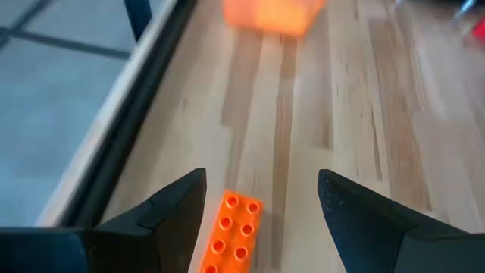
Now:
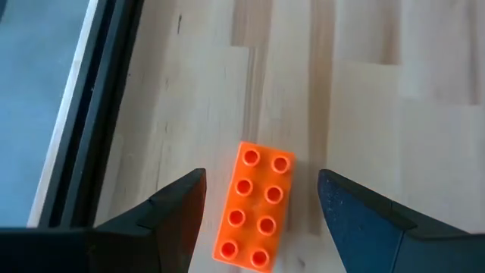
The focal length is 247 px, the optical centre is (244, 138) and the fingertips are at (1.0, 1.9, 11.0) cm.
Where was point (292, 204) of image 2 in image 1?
[259, 244]
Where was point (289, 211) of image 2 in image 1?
[256, 251]
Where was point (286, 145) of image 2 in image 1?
[256, 198]
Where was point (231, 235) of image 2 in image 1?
[213, 260]
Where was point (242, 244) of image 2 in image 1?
[221, 268]
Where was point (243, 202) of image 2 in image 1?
[224, 235]
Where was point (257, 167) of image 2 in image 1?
[236, 209]
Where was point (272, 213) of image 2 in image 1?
[245, 244]
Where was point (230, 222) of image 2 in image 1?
[213, 249]
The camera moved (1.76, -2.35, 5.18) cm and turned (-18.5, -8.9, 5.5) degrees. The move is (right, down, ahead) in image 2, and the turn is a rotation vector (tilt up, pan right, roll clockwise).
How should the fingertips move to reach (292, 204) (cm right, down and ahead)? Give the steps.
Match in image 1: (259, 244)
Lens distortion: small
With the camera's turn undone = (259, 244) rotated by (18.5, 8.9, -5.5) degrees = (302, 156)
Shift in y = 156 - 204 = -48 px
Pixels from centre = 156 - 138 = 18 px
Depth = (focal length × move down - pixels from centre × move ahead) / shift = (247 × (-2.35) - 18 × 5.18) / (-48) = (-580.45 - 93.24) / (-48) = -673.69 / (-48) = 14.0 cm
Right of the camera = (x - centre x) × depth / focal length = (292 - 244) × 14.0 / 247 = 2.7 cm
Down from the camera = (y - centre y) × depth / focal length = (204 - 138) × 14.0 / 247 = 3.7 cm
From the fingertips = (right, down, depth) - fingertips = (2.7, 3.7, 14.0) - (1.0, 1.9, 11.0) = (1.7, 1.8, 3.0) cm
If I closed now, would that point be between the fingertips? no
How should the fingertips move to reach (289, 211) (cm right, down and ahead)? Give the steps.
Match in image 1: (256, 251)
Lens distortion: small
With the camera's turn undone = (256, 251) rotated by (18.5, 8.9, -5.5) degrees = (299, 162)
Shift in y = 162 - 211 = -49 px
Pixels from centre = 162 - 138 = 24 px
Depth = (focal length × move down - pixels from centre × move ahead) / shift = (247 × (-2.35) - 24 × 5.18) / (-49) = (-580.45 - 124.32) / (-49) = -704.77 / (-49) = 14.4 cm
Right of the camera = (x - centre x) × depth / focal length = (289 - 244) × 14.4 / 247 = 2.6 cm
Down from the camera = (y - centre y) × depth / focal length = (211 - 138) × 14.4 / 247 = 4.3 cm
From the fingertips = (right, down, depth) - fingertips = (2.6, 4.3, 14.4) - (1.0, 1.9, 11.0) = (1.6, 2.4, 3.4) cm
If I closed now, would that point be between the fingertips? no
